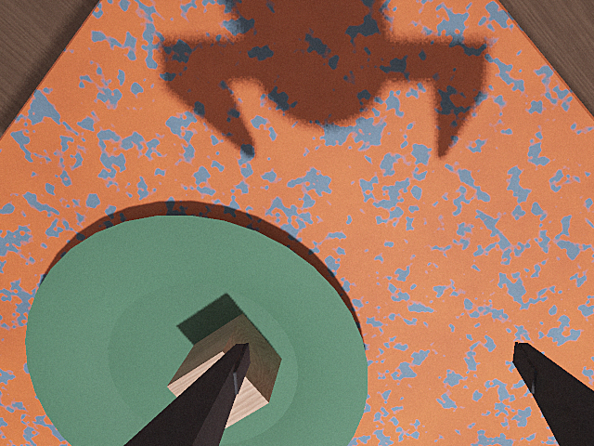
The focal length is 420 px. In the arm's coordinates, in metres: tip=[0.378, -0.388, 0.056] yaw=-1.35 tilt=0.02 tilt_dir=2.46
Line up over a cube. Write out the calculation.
Cube: pixel (255, 375)
Spot straight below the gripper: (372, 237)
Gap right in the image ≈ -0.073 m
Gap up in the image ≈ -0.078 m
Image right, in the arm's axes = (cos(yaw), sin(yaw)) = (cos(-1.35), sin(-1.35)) = (0.219, -0.976)
Image up, in the arm's axes = (-sin(yaw), cos(yaw)) = (0.976, 0.219)
Move = gap right * image right + gap up * image up = -0.073 * (0.219, -0.976) + (-0.078) * (0.976, 0.219) = (-0.092, 0.054) m
New position = tip + move = (0.378, -0.388) + (-0.092, 0.054) = (0.286, -0.334) m
Length of the move = sqrt((-0.092)^2 + 0.054^2) = 0.107 m
Lined up already (within 0.02 m)? 0.107 >= 0.02, so no
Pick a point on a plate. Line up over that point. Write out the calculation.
Plate: pixel (170, 303)
Spot straight below the gripper: (372, 237)
Gap right in the image ≈ -0.139 m
Gap up in the image ≈ -0.048 m
Image right, in the arm's axes = (cos(yaw), sin(yaw)) = (cos(-1.35), sin(-1.35)) = (0.219, -0.976)
Image up, in the arm's axes = (-sin(yaw), cos(yaw)) = (0.976, 0.219)
Move = gap right * image right + gap up * image up = -0.139 * (0.219, -0.976) + (-0.048) * (0.976, 0.219) = (-0.077, 0.125) m
New position = tip + move = (0.378, -0.388) + (-0.077, 0.125) = (0.301, -0.263) m
Length of the move = sqrt((-0.077)^2 + 0.125^2) = 0.147 m
Lined up already (within 0.02 m)? 0.147 >= 0.02, so no
